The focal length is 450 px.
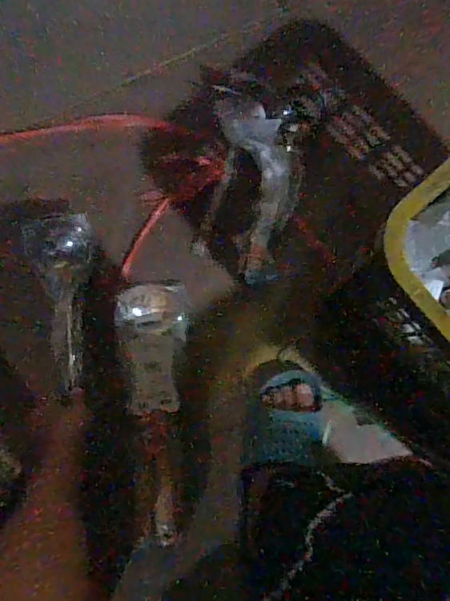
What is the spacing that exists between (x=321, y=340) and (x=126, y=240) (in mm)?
350

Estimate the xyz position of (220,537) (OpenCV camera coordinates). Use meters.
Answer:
(-0.006, 0.322, 0.611)

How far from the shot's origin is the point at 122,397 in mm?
658

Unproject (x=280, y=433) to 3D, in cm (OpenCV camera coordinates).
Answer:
(8.1, 19.5, 65.7)

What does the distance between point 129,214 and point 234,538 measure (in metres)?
0.516

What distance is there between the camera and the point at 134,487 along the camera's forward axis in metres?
0.620

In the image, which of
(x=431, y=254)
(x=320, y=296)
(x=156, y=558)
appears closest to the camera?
(x=431, y=254)

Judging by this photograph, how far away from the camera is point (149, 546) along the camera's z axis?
0.595 m

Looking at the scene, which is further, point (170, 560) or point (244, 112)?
point (244, 112)

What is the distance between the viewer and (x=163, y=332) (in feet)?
2.251

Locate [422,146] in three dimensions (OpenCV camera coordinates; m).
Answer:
(0.321, -0.251, 0.730)

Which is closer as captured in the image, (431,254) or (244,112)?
(431,254)

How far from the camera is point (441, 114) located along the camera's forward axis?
27.71 inches

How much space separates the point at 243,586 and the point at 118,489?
207mm

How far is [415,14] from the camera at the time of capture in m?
0.683

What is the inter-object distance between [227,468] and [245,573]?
133 millimetres

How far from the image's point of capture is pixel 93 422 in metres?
0.648

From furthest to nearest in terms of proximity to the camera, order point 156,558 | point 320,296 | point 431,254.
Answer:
point 320,296 → point 156,558 → point 431,254

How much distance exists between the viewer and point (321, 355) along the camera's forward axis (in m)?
0.683

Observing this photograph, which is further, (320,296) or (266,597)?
(320,296)

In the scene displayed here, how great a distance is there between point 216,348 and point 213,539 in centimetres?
26.5

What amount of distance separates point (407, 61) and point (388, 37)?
0.161ft

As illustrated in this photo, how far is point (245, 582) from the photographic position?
0.591 m
